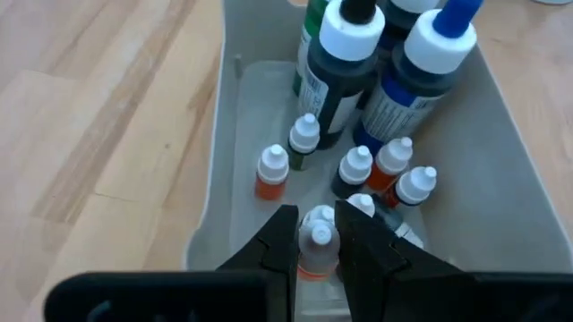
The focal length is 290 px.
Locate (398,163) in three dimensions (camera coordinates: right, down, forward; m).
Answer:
(0.062, 0.000, 0.161)

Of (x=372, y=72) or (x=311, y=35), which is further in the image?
(x=311, y=35)

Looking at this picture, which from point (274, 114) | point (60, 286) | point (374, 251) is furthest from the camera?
point (274, 114)

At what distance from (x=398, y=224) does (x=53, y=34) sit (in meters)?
0.294

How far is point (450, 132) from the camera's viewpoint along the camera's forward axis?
0.536ft

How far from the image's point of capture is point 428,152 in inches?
7.17

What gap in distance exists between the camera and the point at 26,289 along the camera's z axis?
6.02 inches

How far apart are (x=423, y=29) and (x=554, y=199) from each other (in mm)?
178

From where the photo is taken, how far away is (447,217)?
0.541 ft

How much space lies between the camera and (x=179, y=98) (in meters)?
0.215

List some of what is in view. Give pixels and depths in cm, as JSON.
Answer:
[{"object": "white cap", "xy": [317, 234], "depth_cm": 8.9}]

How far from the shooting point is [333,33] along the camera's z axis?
12.5cm

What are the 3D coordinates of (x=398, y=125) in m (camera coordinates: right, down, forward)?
(0.062, -0.021, 0.163)

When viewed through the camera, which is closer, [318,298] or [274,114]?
[318,298]

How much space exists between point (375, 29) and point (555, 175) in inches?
7.82

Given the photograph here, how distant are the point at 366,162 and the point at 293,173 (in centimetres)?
5.5

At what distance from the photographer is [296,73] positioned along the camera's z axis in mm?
209

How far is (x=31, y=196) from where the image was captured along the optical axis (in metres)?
0.174
